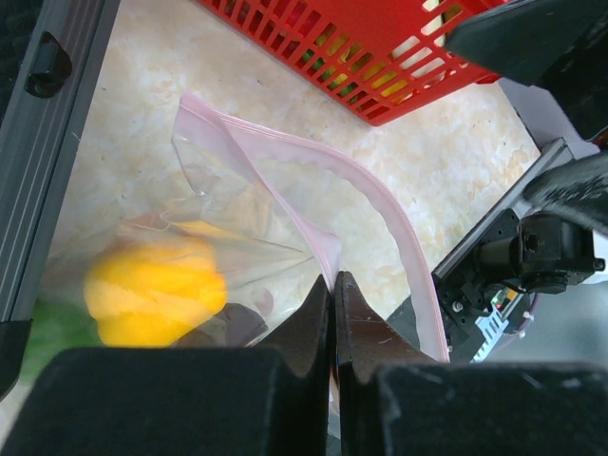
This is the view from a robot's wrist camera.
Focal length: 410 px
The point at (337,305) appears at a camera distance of 11.2 cm.
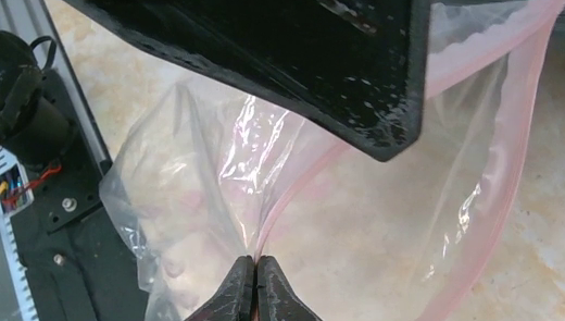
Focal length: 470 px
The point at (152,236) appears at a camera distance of 40.0 cm.
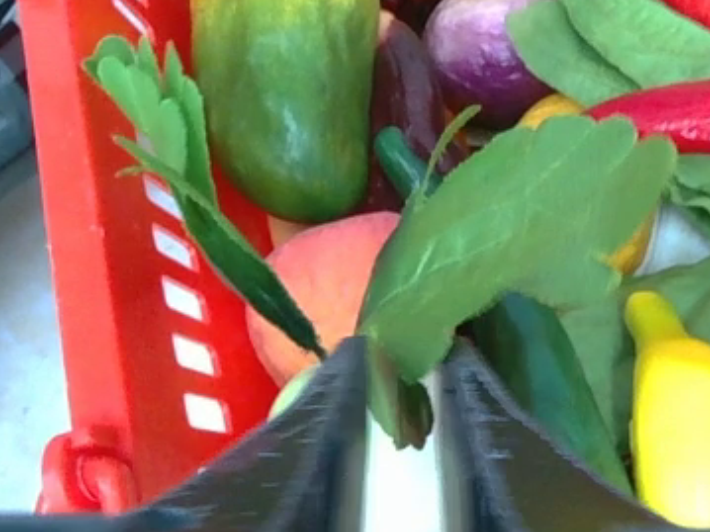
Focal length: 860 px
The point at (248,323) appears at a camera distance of 25.7 cm.
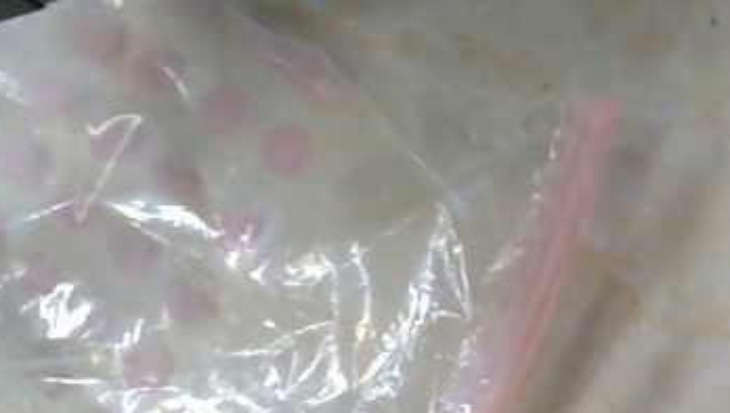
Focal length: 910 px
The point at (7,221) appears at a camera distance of 46.0 cm.
